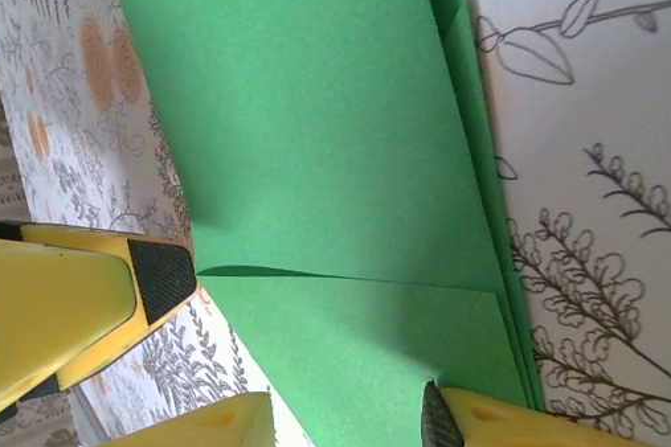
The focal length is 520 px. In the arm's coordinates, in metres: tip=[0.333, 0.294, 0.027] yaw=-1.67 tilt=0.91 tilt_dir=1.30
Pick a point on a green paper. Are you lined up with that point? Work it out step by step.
Green paper: at (351, 349)
Where the gripper would land if it went straight down: (407, 384)
Offset right in the image ≈ -0.016 m
Offset up in the image ≈ 0.001 m
Image right, in the arm's axes = (cos(yaw), sin(yaw)) = (cos(-1.67), sin(-1.67)) = (-0.099, -0.995)
Image up, in the arm's axes = (-sin(yaw), cos(yaw)) = (0.995, -0.099)
Move = offset right × image right + offset up × image up = -0.016 × (-0.099, -0.995) + 0.001 × (0.995, -0.099) = (0.003, 0.016) m
Goal = tip + move = (0.333, 0.294) + (0.003, 0.016) = (0.336, 0.310) m
Distance to move = √(0.003² + 0.016²) = 0.016 m
Lined up (within 0.02 m)? 0.016 < 0.02, so yes
